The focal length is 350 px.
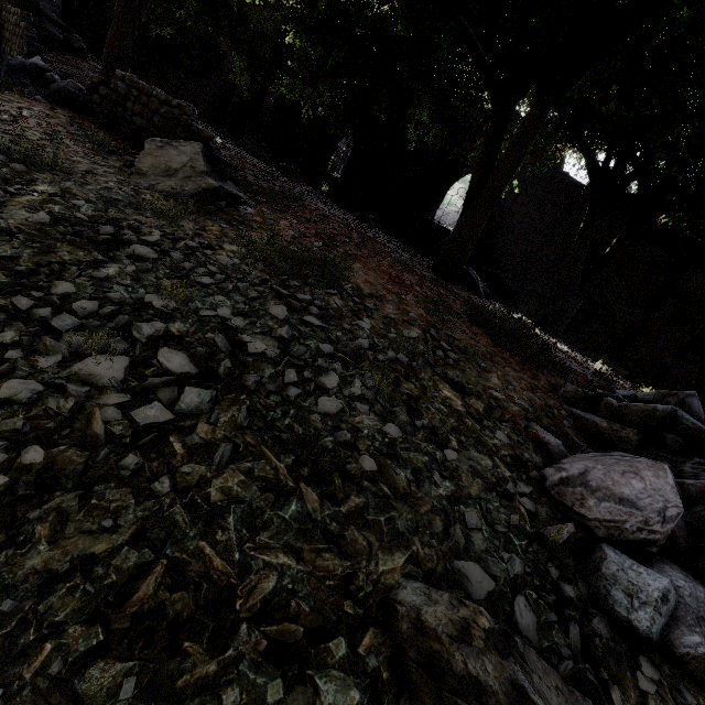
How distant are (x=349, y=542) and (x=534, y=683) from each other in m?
1.00

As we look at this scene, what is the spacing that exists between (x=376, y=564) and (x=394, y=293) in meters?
3.58

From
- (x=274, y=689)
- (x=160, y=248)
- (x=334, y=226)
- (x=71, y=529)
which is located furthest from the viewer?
(x=334, y=226)

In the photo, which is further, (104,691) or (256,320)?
(256,320)

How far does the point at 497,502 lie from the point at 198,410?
7.00 ft

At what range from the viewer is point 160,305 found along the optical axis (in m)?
2.81

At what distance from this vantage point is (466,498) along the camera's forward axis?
2.45 metres

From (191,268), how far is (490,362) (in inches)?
138

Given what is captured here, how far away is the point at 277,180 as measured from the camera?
786cm

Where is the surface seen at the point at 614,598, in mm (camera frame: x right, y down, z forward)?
(1592, 1498, 2145)

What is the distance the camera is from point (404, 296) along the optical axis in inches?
192

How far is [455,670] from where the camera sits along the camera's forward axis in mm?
1402

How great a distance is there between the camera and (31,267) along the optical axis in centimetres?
263

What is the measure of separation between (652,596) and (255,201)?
247 inches

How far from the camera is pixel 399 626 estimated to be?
5.26 ft

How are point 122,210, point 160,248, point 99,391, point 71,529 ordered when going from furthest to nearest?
point 122,210 > point 160,248 > point 99,391 > point 71,529

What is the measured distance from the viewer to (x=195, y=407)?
2.13 meters

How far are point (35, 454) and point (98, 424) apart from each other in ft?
0.86

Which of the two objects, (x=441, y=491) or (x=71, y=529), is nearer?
(x=71, y=529)

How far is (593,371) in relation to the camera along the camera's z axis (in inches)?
225

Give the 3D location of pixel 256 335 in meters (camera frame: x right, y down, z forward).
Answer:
(-0.82, -0.15, 2.99)

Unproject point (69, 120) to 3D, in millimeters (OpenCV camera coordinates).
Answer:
(-4637, -3806, 5785)

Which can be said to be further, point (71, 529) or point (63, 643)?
point (71, 529)
